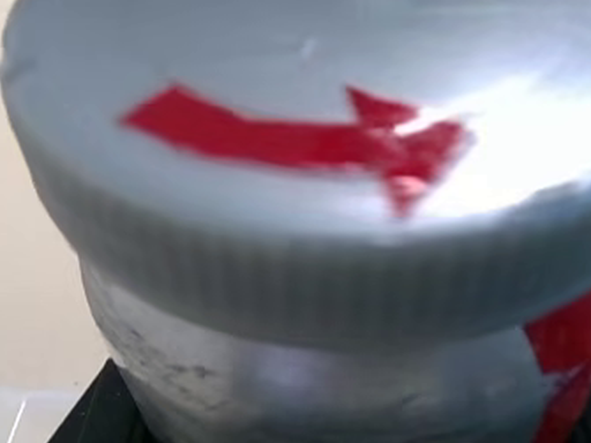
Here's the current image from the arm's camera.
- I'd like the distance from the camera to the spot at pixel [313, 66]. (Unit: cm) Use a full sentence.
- The estimated depth of the spot at pixel [313, 66] from the camera is 6.0 cm.
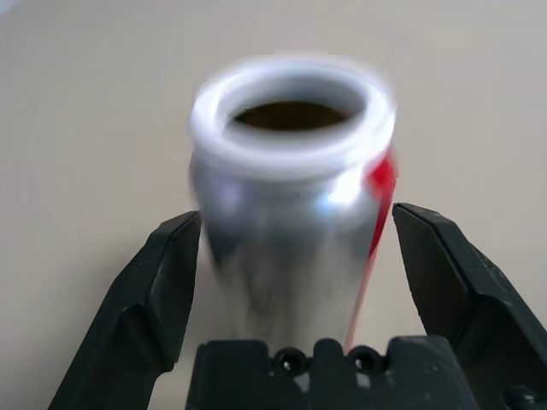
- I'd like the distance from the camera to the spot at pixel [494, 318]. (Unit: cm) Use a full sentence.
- The estimated depth of the spot at pixel [494, 318] from the camera is 7.4 cm.
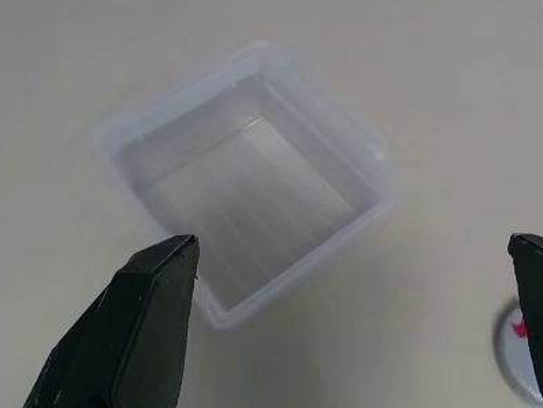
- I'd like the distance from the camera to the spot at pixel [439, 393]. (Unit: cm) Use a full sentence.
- The estimated depth of the spot at pixel [439, 393] from the camera is 23.0 cm.
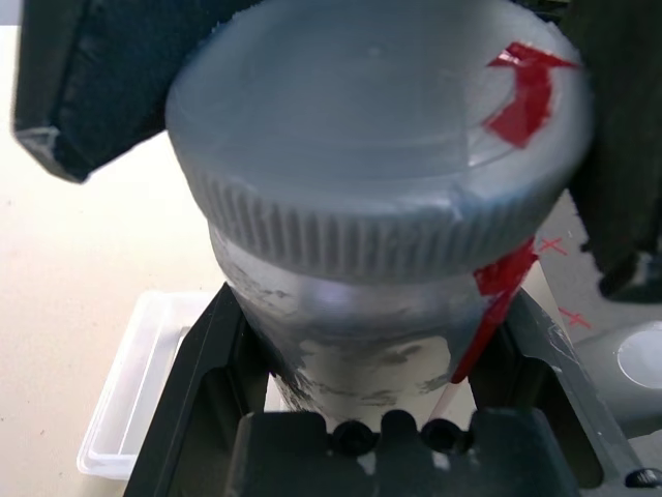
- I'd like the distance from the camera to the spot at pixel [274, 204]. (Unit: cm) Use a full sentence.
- The estimated depth of the spot at pixel [274, 204] from the camera is 5.1 cm.
